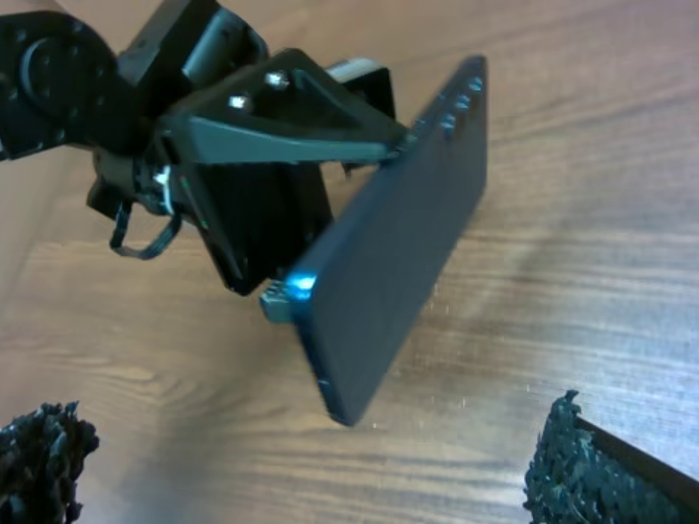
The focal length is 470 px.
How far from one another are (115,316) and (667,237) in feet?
1.877

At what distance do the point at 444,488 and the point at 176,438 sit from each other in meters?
0.263

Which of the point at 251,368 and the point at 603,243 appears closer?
the point at 603,243

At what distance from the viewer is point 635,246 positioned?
0.321m

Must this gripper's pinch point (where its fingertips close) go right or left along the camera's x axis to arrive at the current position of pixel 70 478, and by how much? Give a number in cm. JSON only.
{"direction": "left", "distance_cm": 4.7}

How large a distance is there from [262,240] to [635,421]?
23.5 cm

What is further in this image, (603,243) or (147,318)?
(147,318)

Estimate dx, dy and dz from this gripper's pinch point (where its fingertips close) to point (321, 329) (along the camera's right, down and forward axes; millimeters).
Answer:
(-1, -15, 42)

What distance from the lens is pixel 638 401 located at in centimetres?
28.5

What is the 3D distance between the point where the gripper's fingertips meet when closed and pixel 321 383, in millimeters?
58

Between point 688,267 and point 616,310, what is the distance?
4.7 centimetres

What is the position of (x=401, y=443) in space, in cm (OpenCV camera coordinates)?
(3.6, 12.9, 34.0)

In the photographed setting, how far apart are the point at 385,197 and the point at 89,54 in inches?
6.31

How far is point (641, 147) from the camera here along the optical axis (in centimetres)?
34.7

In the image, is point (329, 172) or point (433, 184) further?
point (329, 172)

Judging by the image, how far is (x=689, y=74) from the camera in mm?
354

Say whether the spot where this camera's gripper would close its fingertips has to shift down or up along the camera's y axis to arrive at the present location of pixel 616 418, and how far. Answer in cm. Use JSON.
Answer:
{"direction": "down", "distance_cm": 5.7}

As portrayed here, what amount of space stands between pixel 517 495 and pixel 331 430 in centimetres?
14.0

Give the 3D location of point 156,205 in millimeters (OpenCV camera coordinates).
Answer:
(-104, -30, 247)

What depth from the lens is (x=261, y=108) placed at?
0.588ft

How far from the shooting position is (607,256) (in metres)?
0.327

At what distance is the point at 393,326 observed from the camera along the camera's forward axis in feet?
0.605

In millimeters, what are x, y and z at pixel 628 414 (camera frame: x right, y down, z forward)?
(160, 88, 284)

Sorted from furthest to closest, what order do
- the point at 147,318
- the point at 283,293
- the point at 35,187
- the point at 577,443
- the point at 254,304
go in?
the point at 35,187 > the point at 147,318 > the point at 254,304 > the point at 283,293 > the point at 577,443

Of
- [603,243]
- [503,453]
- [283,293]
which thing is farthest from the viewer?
[603,243]

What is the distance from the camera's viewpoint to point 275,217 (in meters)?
0.241

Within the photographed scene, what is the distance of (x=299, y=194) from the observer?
23.8cm
